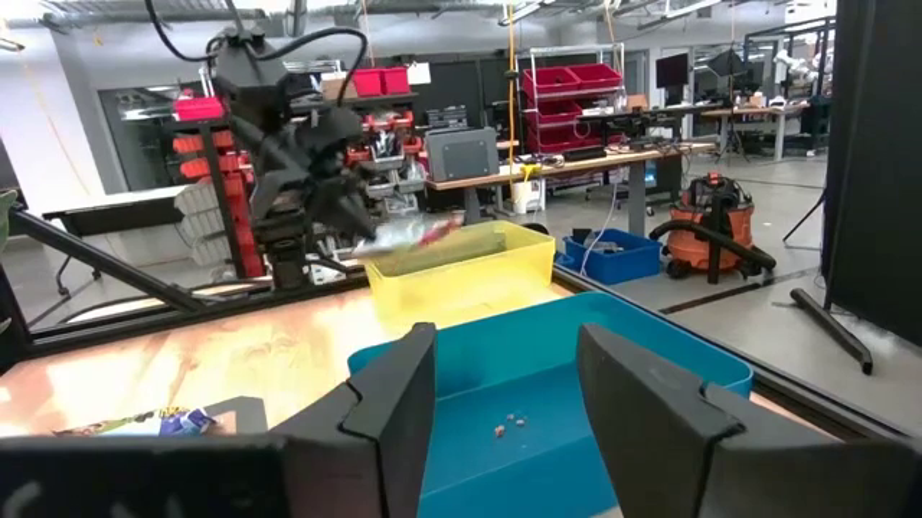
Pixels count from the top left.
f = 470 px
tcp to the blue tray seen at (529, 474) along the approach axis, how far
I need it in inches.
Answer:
About 4.4 in along the axis.
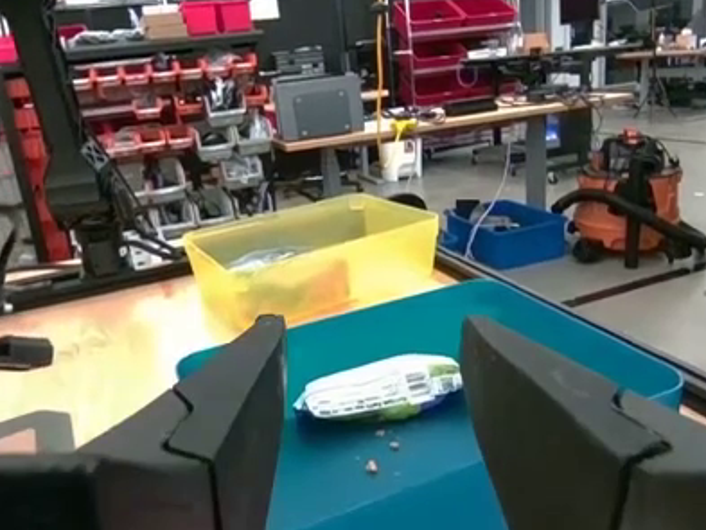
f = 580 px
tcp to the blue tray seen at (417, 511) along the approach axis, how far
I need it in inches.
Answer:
About 4.4 in along the axis.
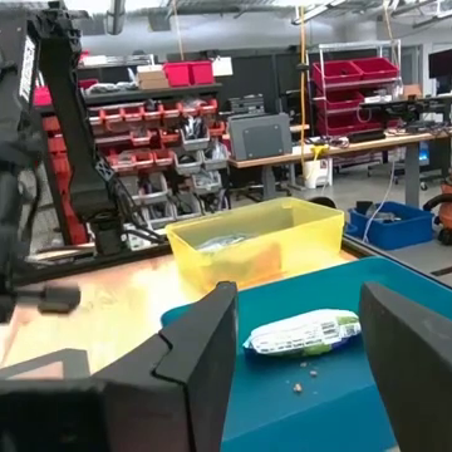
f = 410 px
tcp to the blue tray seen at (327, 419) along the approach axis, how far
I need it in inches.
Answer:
About 4.4 in along the axis.
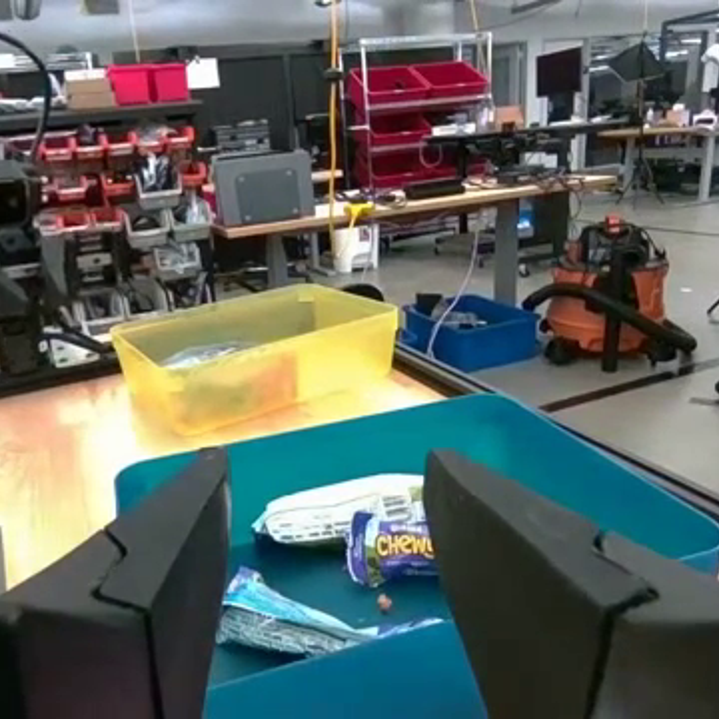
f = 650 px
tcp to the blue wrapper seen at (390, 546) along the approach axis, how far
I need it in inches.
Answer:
About 8.3 in along the axis.
